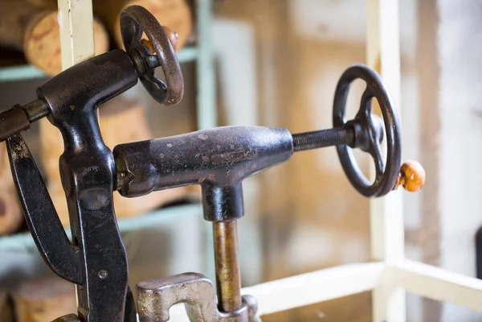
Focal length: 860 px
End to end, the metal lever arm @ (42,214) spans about 0.155 metres.
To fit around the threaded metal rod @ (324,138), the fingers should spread 0.019 metres.
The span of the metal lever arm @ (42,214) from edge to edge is 0.030 metres.
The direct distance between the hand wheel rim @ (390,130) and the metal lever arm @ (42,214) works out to 0.372 metres.
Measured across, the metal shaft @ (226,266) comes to 0.024 metres.
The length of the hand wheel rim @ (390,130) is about 0.145 metres.
